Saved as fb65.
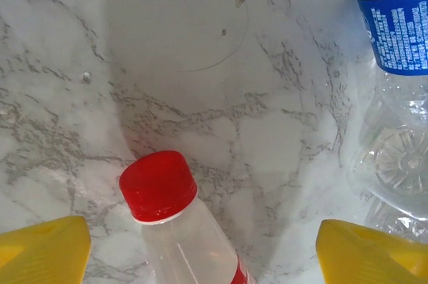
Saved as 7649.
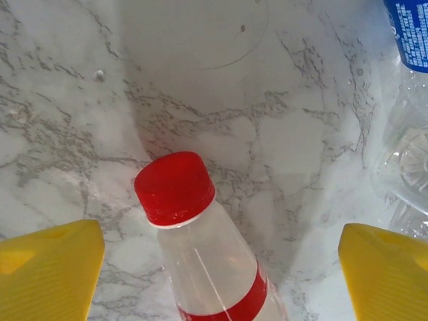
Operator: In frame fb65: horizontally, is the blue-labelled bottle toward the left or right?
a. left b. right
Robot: b
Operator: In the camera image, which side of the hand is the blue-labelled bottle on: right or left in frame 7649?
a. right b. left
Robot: a
